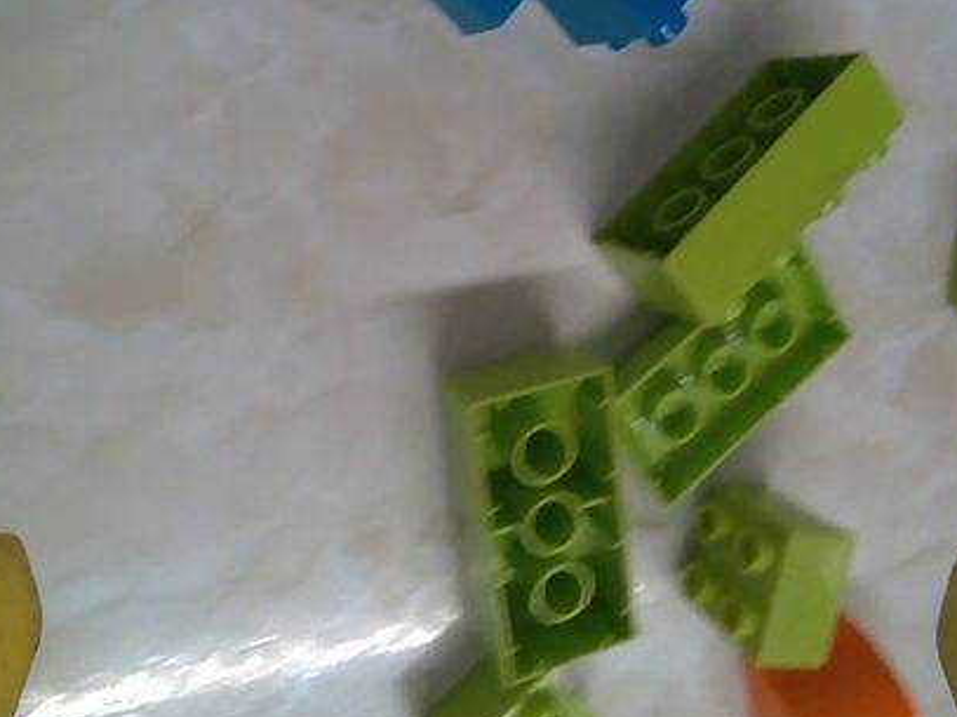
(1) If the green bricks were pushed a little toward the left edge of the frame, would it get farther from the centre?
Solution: No.
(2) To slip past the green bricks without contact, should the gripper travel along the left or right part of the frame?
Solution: Left.
